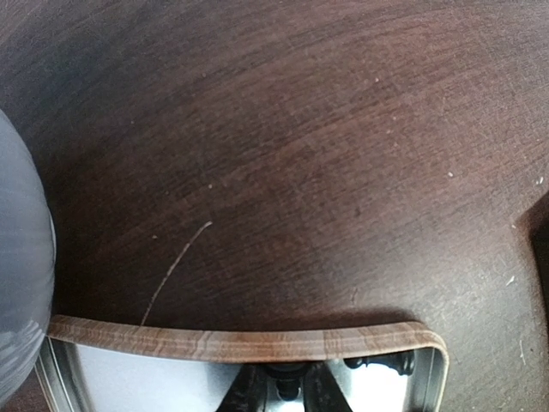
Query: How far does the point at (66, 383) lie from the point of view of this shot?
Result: 9.2 centimetres
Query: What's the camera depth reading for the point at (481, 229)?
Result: 9.5 centimetres
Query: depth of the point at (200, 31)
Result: 9.4 centimetres
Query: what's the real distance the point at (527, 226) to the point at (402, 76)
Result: 8.4 centimetres
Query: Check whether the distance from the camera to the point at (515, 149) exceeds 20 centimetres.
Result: no
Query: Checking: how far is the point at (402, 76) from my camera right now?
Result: 9.4 centimetres
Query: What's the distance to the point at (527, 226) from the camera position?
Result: 9.5 centimetres
